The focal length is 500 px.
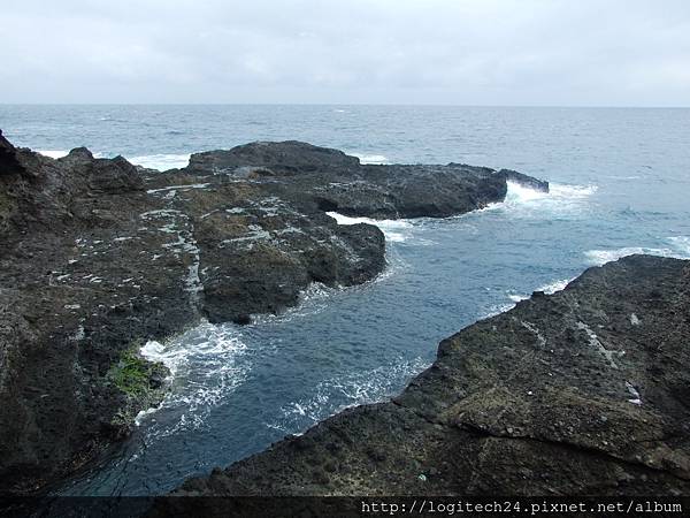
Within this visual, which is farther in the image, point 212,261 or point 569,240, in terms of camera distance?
point 569,240

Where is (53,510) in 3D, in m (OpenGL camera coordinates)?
(-8.86, -7.63, -15.28)

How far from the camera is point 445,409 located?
58.5ft

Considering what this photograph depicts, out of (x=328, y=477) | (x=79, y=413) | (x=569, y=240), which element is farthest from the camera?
(x=569, y=240)

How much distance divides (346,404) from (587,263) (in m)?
26.3

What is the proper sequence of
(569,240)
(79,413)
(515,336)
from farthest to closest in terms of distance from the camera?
(569,240), (515,336), (79,413)

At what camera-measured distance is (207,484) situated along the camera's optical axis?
14.0 m

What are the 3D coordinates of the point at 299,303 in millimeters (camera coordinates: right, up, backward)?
(-2705, -2636, -29953)

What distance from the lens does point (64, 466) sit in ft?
55.4

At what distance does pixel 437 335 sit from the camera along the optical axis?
1040 inches

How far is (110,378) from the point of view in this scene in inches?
820

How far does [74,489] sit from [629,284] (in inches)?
1094

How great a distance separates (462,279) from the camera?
3472 cm

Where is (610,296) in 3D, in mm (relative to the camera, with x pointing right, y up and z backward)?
(14020, -1977, -26609)

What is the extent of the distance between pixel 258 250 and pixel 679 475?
24787 mm

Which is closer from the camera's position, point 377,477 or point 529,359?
point 377,477

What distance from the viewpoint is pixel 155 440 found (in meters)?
18.4

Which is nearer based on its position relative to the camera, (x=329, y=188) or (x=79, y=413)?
(x=79, y=413)

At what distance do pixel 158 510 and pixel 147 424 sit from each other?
6.45 metres

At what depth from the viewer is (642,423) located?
16.0m

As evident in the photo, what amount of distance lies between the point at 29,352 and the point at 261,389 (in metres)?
9.44

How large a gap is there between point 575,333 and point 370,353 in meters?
9.42

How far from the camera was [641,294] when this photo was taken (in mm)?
26547
